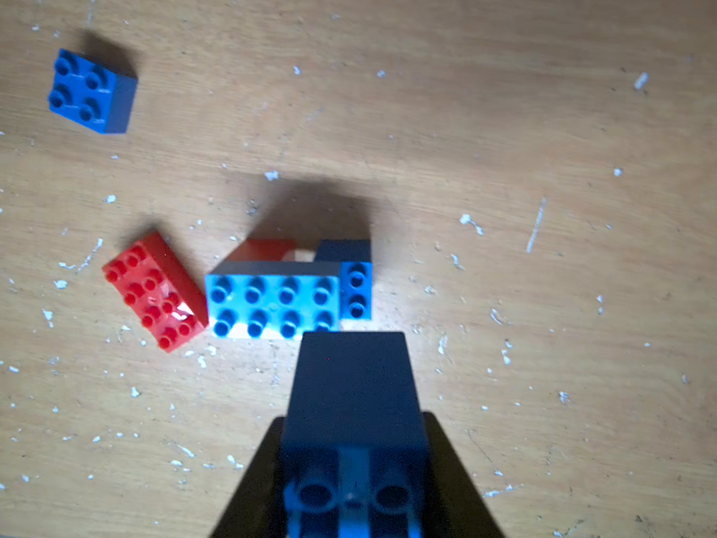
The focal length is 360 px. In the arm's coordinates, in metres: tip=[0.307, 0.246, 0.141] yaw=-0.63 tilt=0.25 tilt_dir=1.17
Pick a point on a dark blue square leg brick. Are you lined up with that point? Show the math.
Dark blue square leg brick: at (356, 294)
Where the gripper would land: (343, 436)
Gap right in the picture ≈ 0.001 m
Gap up in the picture ≈ 0.001 m
Picture right, in the arm's axes = (cos(yaw), sin(yaw)) = (cos(-0.63), sin(-0.63)) = (0.808, -0.589)
Picture up, in the arm's axes = (-sin(yaw), cos(yaw)) = (0.589, 0.808)
Move = gap right * picture right + gap up * picture up = 0.001 * (0.808, -0.589) + 0.001 * (0.589, 0.808) = (0.001, 0.000) m
Goal = tip + move = (0.307, 0.246) + (0.001, 0.000) = (0.308, 0.246) m
Distance to move = sqrt(0.001^2 + 0.000^2) = 0.001 m
Lined up (within 0.02 m)? 0.001 < 0.02, so yes
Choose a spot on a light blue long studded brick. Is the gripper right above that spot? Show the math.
Light blue long studded brick: at (275, 301)
Where the gripper would land: (343, 436)
Gap right in the picture ≈ -0.037 m
Gap up in the picture ≈ 0.004 m
Picture right, in the arm's axes = (cos(yaw), sin(yaw)) = (cos(-0.63), sin(-0.63)) = (0.808, -0.589)
Picture up, in the arm's axes = (-sin(yaw), cos(yaw)) = (0.589, 0.808)
Move = gap right * picture right + gap up * picture up = -0.037 * (0.808, -0.589) + 0.004 * (0.589, 0.808) = (-0.028, 0.025) m
Goal = tip + move = (0.307, 0.246) + (-0.028, 0.025) = (0.279, 0.271) m
Distance to move = sqrt((-0.028)^2 + 0.025^2) = 0.038 m
Lined up (within 0.02 m)? 0.038 >= 0.02, so no
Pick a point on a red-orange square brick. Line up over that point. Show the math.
Red-orange square brick: at (266, 249)
Where the gripper would land: (343, 436)
Gap right in the picture ≈ -0.052 m
Gap up in the picture ≈ 0.015 m
Picture right, in the arm's axes = (cos(yaw), sin(yaw)) = (cos(-0.63), sin(-0.63)) = (0.808, -0.589)
Picture up, in the arm's axes = (-sin(yaw), cos(yaw)) = (0.589, 0.808)
Move = gap right * picture right + gap up * picture up = -0.052 * (0.808, -0.589) + 0.015 * (0.589, 0.808) = (-0.033, 0.043) m
Goal = tip + move = (0.307, 0.246) + (-0.033, 0.043) = (0.274, 0.289) m
Distance to move = sqrt((-0.033)^2 + 0.043^2) = 0.054 m
Lined up to begin with (within 0.02 m)? 0.054 >= 0.02, so no
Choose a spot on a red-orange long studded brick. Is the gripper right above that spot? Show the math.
Red-orange long studded brick: at (154, 290)
Where the gripper would land: (343, 436)
Gap right in the picture ≈ -0.119 m
Gap up in the picture ≈ -0.008 m (measured in the arm's xy plane; from this camera angle, the point appears above the landing spot)
Picture right, in the arm's axes = (cos(yaw), sin(yaw)) = (cos(-0.63), sin(-0.63)) = (0.808, -0.589)
Picture up, in the arm's axes = (-sin(yaw), cos(yaw)) = (0.589, 0.808)
Move = gap right * picture right + gap up * picture up = -0.119 * (0.808, -0.589) + (-0.008) * (0.589, 0.808) = (-0.101, 0.064) m
Goal = tip + move = (0.307, 0.246) + (-0.101, 0.064) = (0.206, 0.310) m
Distance to move = sqrt((-0.101)^2 + 0.064^2) = 0.120 m
Lined up (within 0.02 m)? 0.120 >= 0.02, so no
